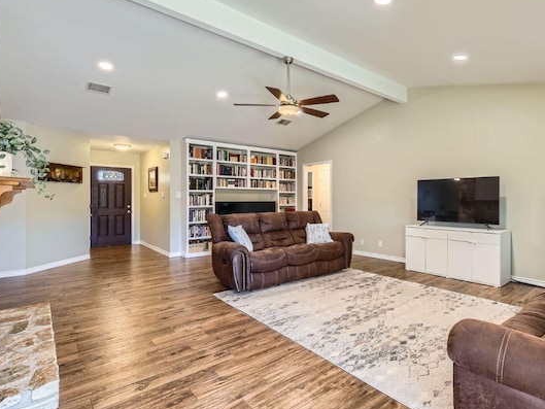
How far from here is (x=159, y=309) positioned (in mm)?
3448

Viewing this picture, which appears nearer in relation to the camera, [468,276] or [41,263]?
[468,276]

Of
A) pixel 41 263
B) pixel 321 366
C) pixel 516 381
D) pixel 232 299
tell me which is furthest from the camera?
pixel 41 263

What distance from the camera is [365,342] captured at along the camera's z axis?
8.53ft

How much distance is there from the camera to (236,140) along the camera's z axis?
6846mm

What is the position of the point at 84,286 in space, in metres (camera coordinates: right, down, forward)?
(-2.53, 1.11, 4.36)

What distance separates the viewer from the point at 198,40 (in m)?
3.68

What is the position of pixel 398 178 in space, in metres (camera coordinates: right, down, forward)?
(2.33, -0.48, 5.83)

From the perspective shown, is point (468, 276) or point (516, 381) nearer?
point (516, 381)

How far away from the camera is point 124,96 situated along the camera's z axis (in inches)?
183

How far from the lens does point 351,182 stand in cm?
667

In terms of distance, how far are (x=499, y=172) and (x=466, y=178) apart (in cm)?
43

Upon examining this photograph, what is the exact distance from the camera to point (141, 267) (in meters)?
5.54

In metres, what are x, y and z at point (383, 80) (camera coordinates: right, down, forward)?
(1.78, -1.97, 5.04)

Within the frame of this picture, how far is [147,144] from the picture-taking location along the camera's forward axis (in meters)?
7.18

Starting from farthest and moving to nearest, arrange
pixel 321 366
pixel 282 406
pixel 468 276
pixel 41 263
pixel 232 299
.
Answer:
pixel 41 263 → pixel 468 276 → pixel 232 299 → pixel 321 366 → pixel 282 406

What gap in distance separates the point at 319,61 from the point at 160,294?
11.7 feet

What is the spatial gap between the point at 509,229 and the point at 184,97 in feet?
17.0

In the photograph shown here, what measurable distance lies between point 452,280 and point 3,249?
6.64 m

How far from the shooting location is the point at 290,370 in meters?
2.22

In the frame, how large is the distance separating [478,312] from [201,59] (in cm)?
431

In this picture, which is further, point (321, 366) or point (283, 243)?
point (283, 243)

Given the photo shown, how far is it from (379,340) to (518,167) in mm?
3531
